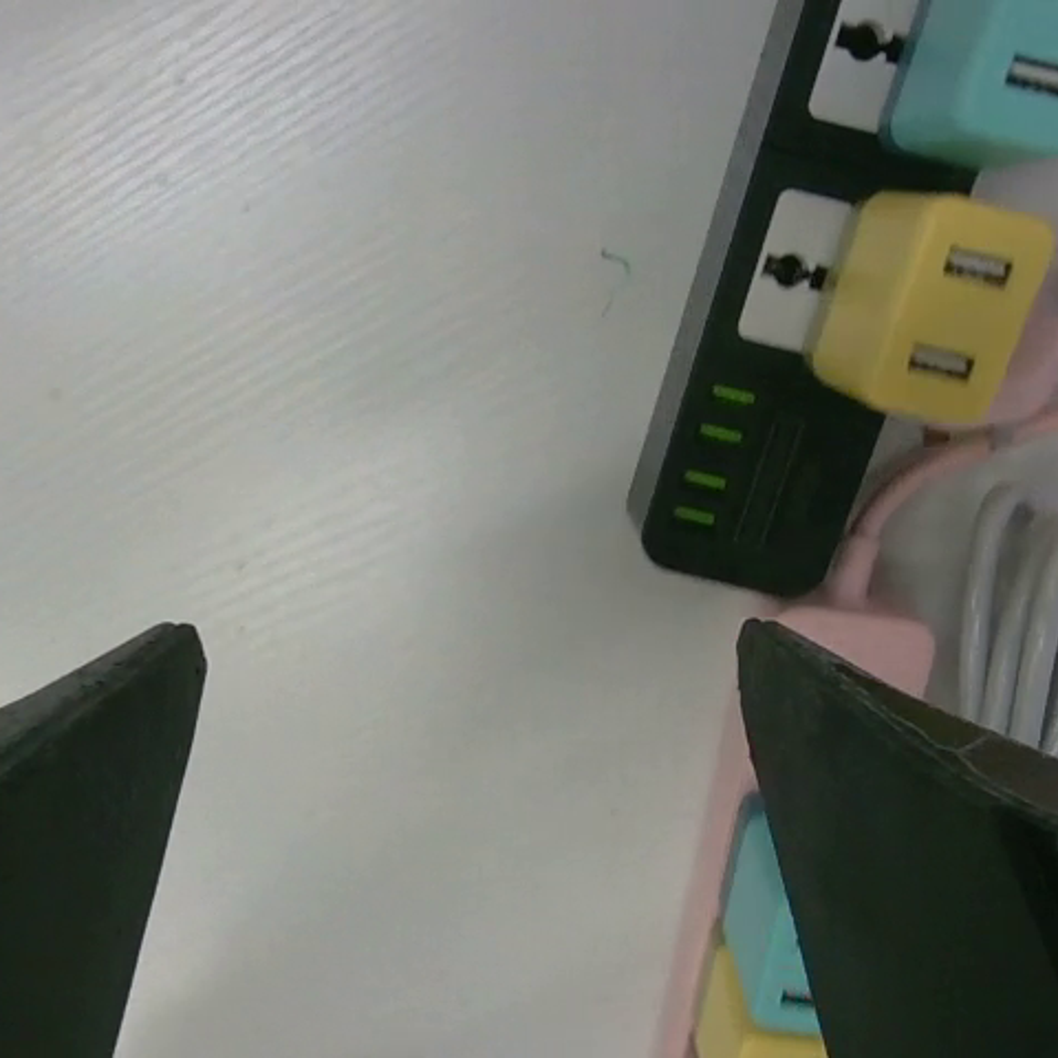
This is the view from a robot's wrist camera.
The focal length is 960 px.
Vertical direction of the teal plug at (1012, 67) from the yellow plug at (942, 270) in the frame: up
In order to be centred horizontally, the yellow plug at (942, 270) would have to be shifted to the left.
